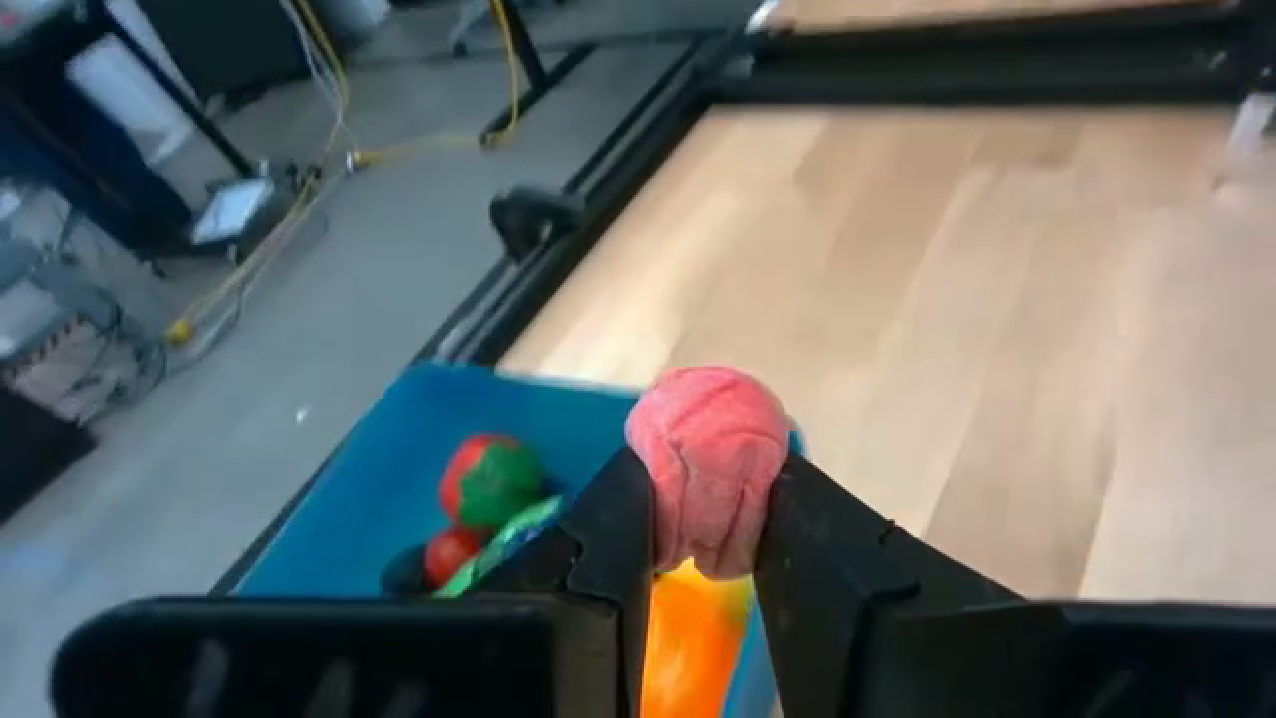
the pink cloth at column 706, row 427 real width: 1.9 centimeters
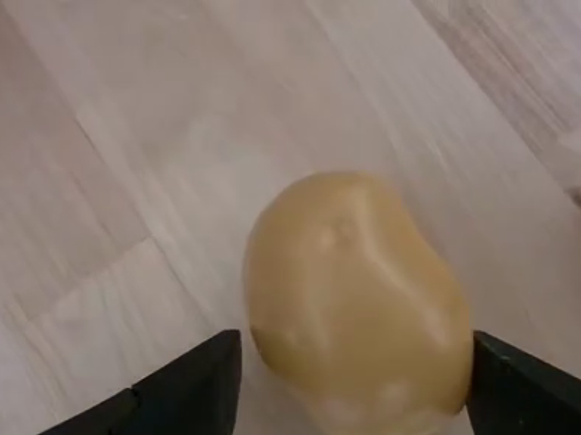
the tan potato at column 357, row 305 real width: 4.1 centimeters
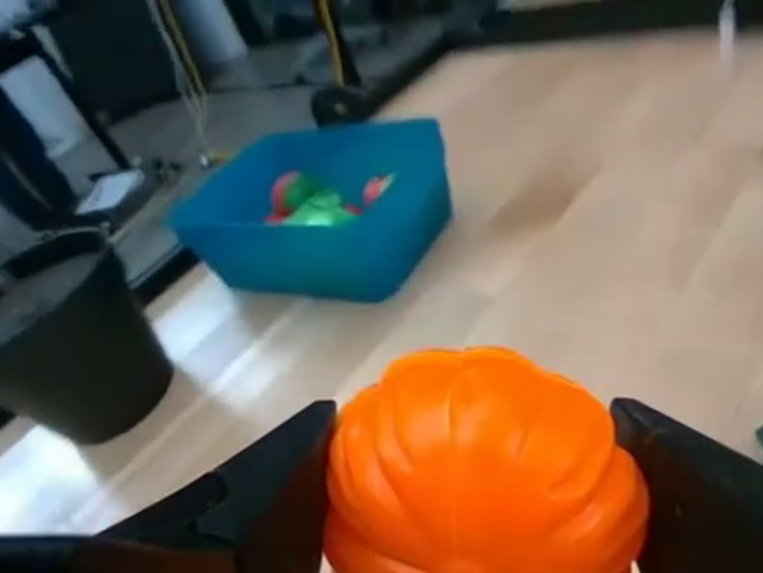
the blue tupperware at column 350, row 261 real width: 19.4 centimeters
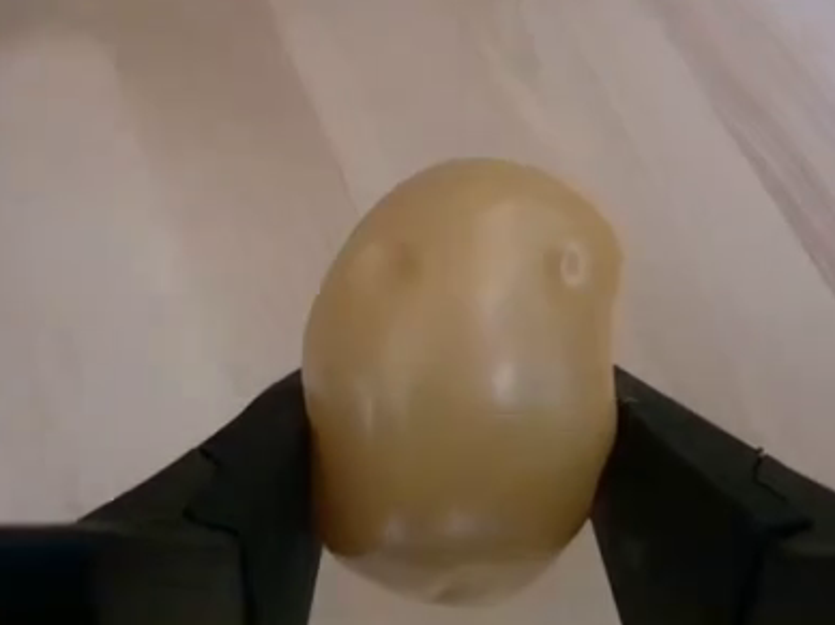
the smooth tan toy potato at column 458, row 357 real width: 3.7 centimeters
